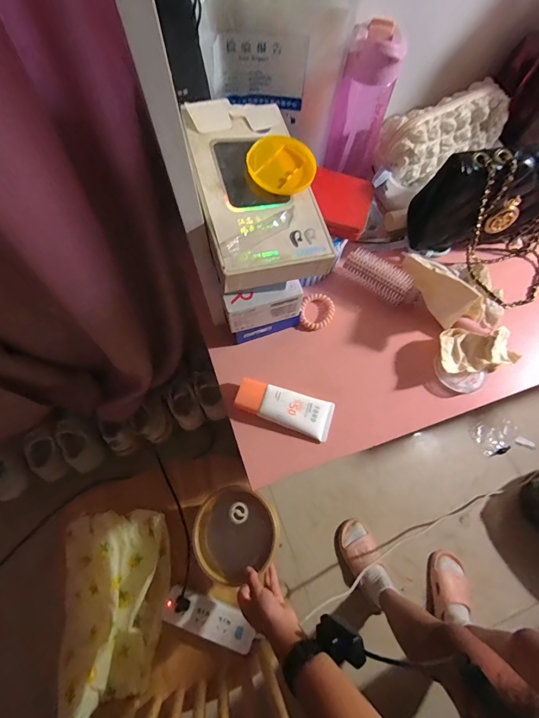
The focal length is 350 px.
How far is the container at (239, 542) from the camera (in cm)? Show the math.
Opposite edges: (234, 484), (234, 587)
Physical size ≈ 18.5 cm
Size in pixels = 587 - 484 = 103 px
Depth = focal length * physical size / size in pixels = 350 * 18.5 / 103 = 62.9 cm
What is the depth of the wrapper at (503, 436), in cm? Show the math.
Opposite edges: (470, 431), (535, 447)
Physical size ≈ 23.0 cm
Size in pixels = sqrt((535 - 470)^2 + (447 - 431)^2) = 67 px
Depth = focal length * physical size / size in pixels = 350 * 23.0 / 67 = 120.1 cm
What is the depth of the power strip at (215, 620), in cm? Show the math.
Opposite edges: (166, 600), (254, 639)
Physical size ≈ 18.0 cm
Size in pixels = sqrt((254 - 166)^2 + (639 - 600)^2) = 96 px
Depth = focal length * physical size / size in pixels = 350 * 18.0 / 96 = 65.6 cm
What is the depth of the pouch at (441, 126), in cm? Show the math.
Opposite edges: (373, 164), (508, 111)
Physical size ≈ 21.9 cm
Size in pixels = sqrt((508 - 373)^2 + (164 - 111)^2) = 145 px
Depth = focal length * physical size / size in pixels = 350 * 21.9 / 145 = 52.9 cm
